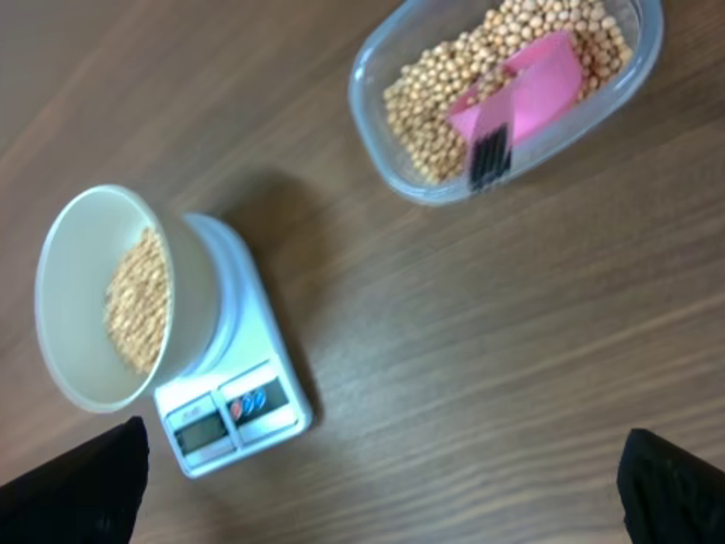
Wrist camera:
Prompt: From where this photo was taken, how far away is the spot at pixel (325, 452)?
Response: 387 mm

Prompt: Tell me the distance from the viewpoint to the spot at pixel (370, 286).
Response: 371 mm

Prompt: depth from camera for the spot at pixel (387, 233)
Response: 365 mm

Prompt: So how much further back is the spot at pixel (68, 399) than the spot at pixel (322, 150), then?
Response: 172 mm

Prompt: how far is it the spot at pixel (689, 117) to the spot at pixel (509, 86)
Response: 117 mm

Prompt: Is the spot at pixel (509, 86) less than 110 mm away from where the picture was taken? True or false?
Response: false

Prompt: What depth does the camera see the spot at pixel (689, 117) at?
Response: 268 mm

